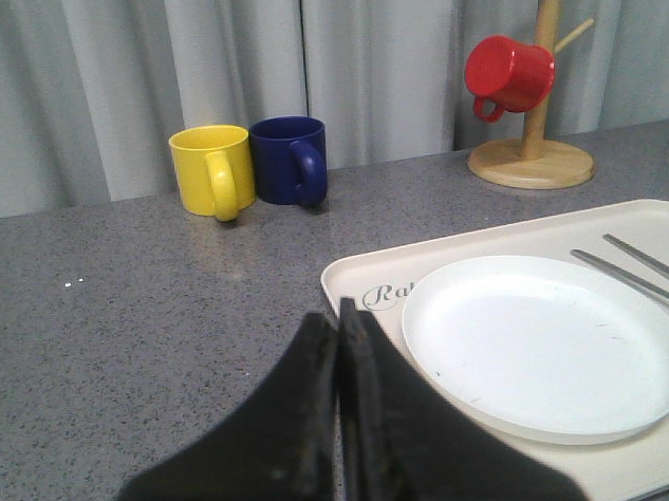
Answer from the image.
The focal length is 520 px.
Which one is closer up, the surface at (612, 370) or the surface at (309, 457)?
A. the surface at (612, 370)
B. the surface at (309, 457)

B.

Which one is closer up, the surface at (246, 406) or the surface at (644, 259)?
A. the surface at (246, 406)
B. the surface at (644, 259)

A.

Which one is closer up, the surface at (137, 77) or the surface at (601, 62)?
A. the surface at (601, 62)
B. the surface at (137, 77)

B.

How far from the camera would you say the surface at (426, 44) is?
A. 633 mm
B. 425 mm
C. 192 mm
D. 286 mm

A.

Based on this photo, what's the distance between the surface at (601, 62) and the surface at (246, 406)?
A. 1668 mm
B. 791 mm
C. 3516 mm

B.

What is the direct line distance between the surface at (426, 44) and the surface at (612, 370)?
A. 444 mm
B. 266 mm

A.

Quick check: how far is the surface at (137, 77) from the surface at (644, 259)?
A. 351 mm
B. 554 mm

B.

